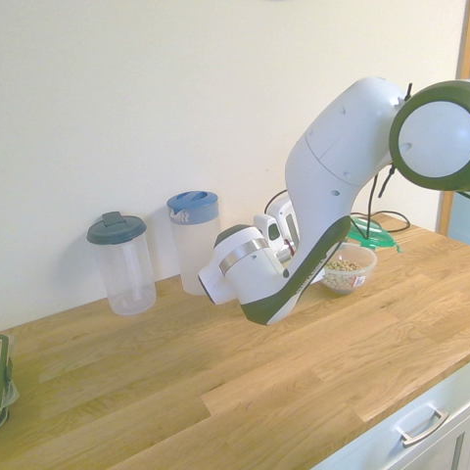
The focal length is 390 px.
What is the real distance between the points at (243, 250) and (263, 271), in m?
0.05
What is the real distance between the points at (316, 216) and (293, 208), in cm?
3.6
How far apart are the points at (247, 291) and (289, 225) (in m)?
0.20
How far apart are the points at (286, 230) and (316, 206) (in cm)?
27.8
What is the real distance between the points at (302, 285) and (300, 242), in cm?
7.9
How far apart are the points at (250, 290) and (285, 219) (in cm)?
20.0
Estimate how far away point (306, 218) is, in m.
0.53
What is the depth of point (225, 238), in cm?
66.9
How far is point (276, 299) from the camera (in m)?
0.62
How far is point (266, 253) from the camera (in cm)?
66.4
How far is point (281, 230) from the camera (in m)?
0.77
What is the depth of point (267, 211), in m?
0.80
